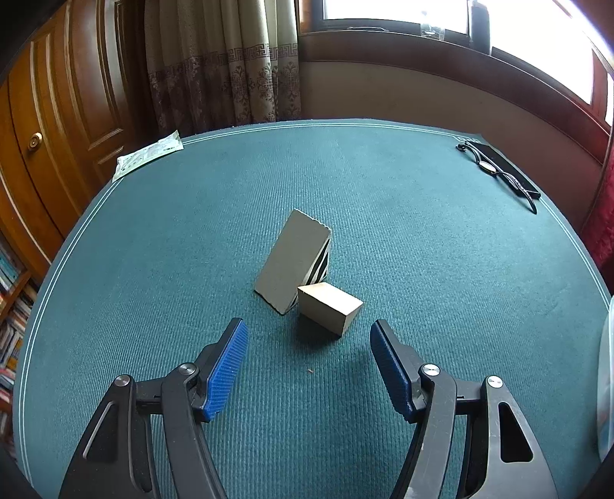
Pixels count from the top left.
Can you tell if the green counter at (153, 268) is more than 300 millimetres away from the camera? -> no
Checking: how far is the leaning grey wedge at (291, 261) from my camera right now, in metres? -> I'd say 0.137 metres.
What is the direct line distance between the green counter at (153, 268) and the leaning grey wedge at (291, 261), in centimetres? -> About 12.2 centimetres.
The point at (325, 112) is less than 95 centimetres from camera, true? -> yes
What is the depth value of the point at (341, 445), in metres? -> Close to 0.089 metres.
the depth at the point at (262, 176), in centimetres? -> About 24.5 centimetres.
